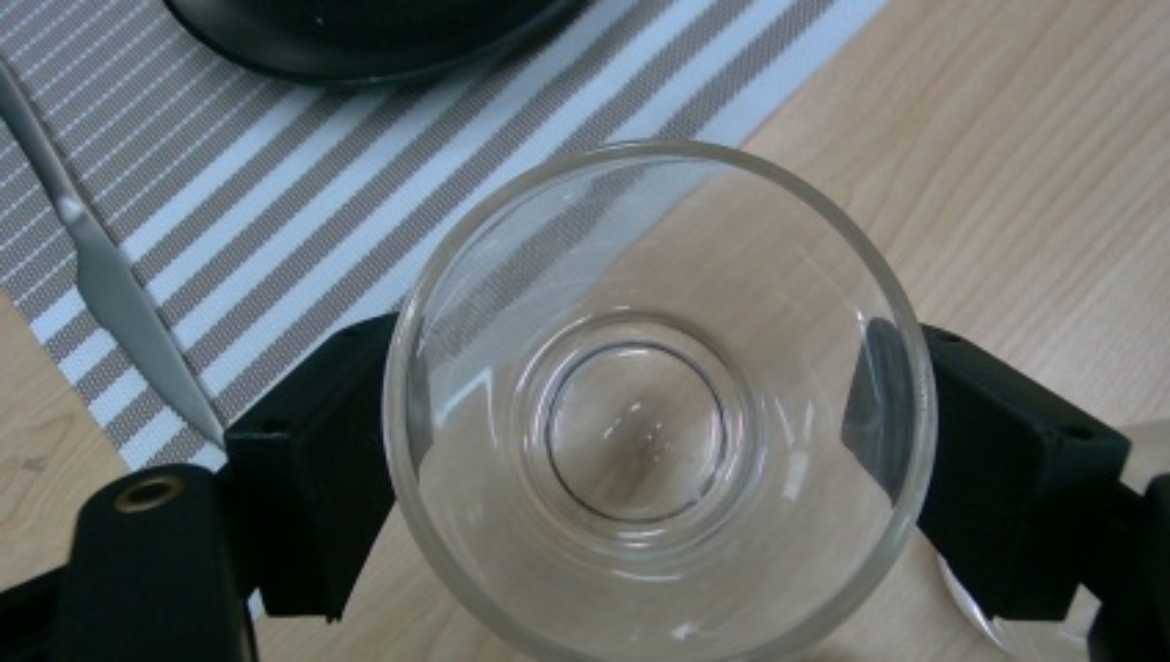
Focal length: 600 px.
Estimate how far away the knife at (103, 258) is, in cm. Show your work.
True size ≈ 1.8 cm
Edge pixels: (78, 273), (119, 249)
Size in the image = √((119 - 78)² + (273 - 249)²) = 48 px
Depth = focal length · true size / size in the image = 600 · 1.8 / 48 = 22.5 cm
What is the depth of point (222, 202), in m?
0.234
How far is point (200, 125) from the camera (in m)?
0.243
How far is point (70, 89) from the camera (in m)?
0.254
